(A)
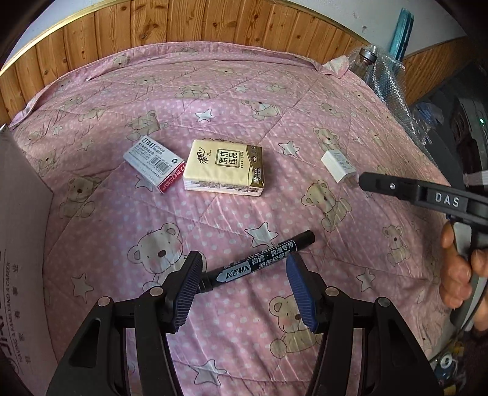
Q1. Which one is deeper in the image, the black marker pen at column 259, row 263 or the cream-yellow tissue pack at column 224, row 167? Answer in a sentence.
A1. The cream-yellow tissue pack lies farther out.

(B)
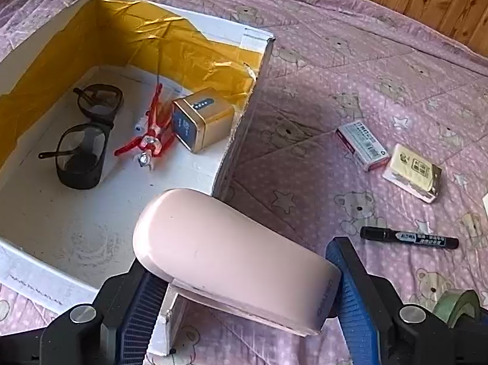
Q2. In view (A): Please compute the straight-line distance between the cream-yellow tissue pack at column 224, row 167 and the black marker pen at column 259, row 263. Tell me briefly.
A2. Estimated: 8.9 centimetres.

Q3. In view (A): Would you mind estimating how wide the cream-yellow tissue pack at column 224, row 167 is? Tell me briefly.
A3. 7.2 centimetres

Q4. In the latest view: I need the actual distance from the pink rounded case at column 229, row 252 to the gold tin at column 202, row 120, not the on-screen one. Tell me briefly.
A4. Roughly 28.9 centimetres in a straight line.

